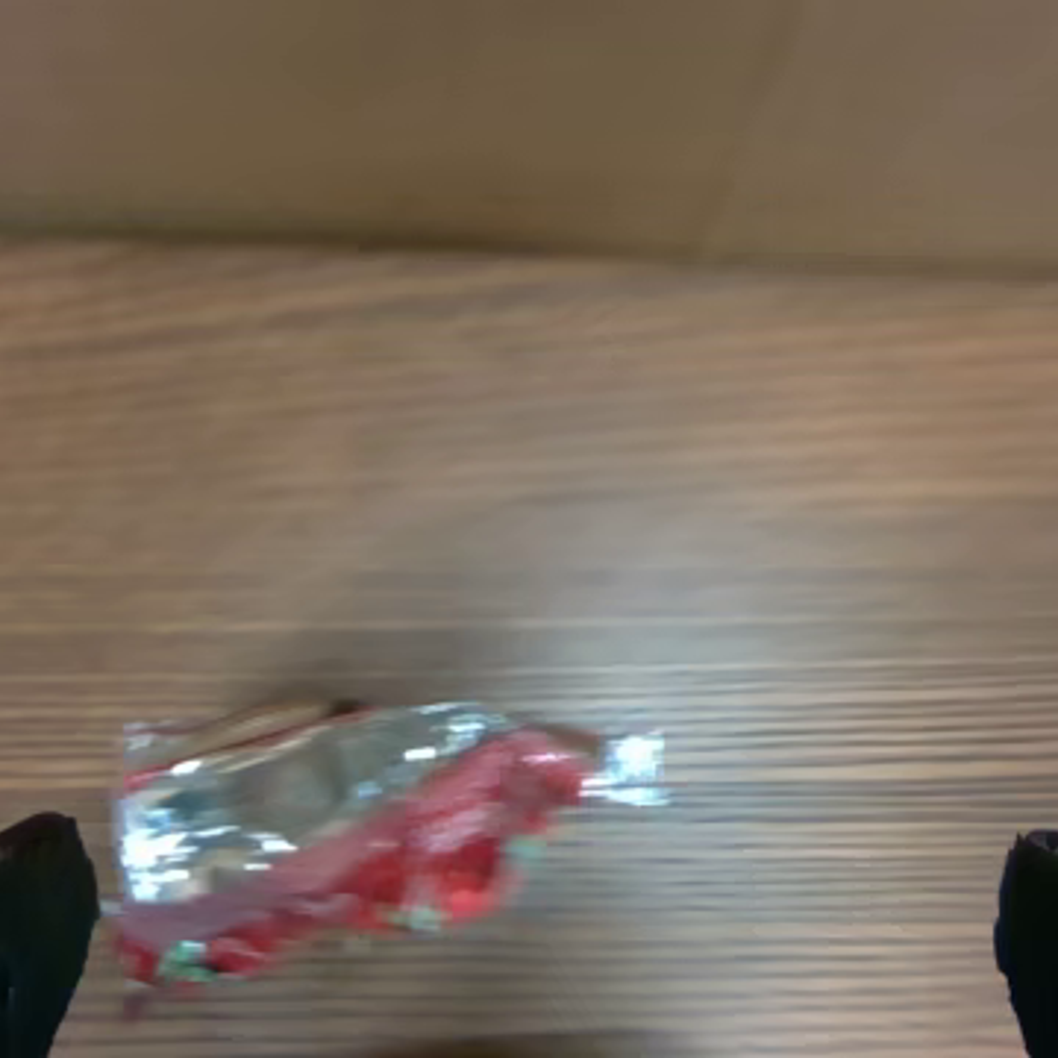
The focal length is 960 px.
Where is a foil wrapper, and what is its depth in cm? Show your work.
Position in the image: (365, 839)
Edges: (118, 862), (659, 768)
Apparent size = √((659 − 118)² + (862 − 768)²) = 549 px
True size ≈ 14.8 cm
Depth = focal length × true size / apparent size = 960 × 14.8 / 549 = 25.9 cm
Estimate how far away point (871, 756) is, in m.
0.271
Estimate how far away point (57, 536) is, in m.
0.274
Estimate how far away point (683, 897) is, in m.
0.258
